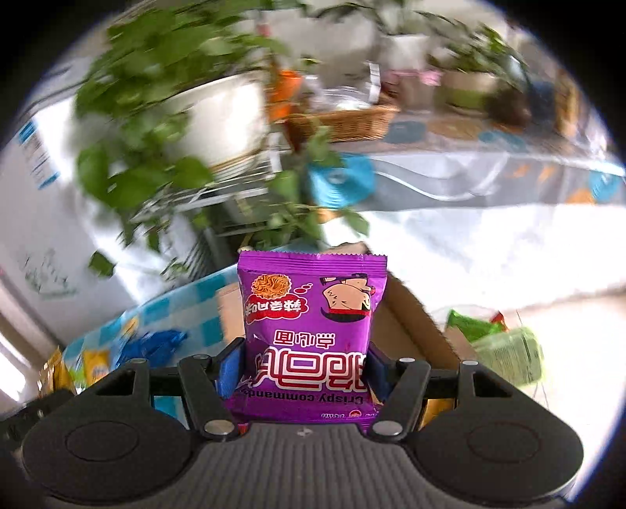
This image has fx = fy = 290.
Prompt: Any idea how far the spot at <261, 286> is from the spot at <261, 304>, in cm? Leave out the unit.
Response: 1.0

Prompt: I need to know which is nearer the camera, the spot at <199, 41> or the spot at <65, 305>.
Response: spot at <199, 41>

Prompt: Could you check which is nearer to the camera, the spot at <261, 286> or the spot at <432, 157>?
Response: spot at <261, 286>

Prompt: Need the closer of the spot at <270, 107> and the spot at <261, 304> to the camera.
Response: spot at <261, 304>

Prompt: how far away is the spot at <270, 107> from the spot at <432, 157>
In cm, please. Leave out the unit.
Response: 26.6

Prompt: Between the spot at <65, 305> and the spot at <170, 38>, what's the distance, in cm? Leave out the unit.
Response: 61.5

Prompt: i need the depth for the spot at <170, 38>
In cm, please. Leave out the unit.
Response: 23.2

